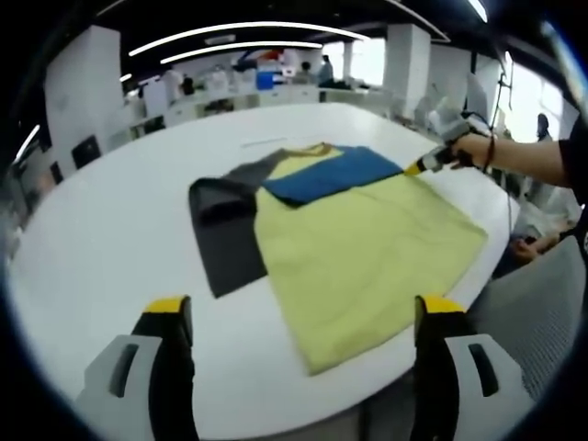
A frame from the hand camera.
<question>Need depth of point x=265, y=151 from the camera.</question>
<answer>Around 0.477 meters.</answer>
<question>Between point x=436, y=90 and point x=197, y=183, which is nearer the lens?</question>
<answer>Closer: point x=197, y=183</answer>
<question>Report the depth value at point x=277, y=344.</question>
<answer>It's about 0.153 meters away.</answer>
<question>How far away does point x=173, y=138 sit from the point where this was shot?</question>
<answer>About 0.657 meters from the camera.</answer>
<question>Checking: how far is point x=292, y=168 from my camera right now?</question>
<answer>About 0.389 meters from the camera.</answer>
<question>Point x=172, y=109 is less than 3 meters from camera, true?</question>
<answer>Yes.</answer>
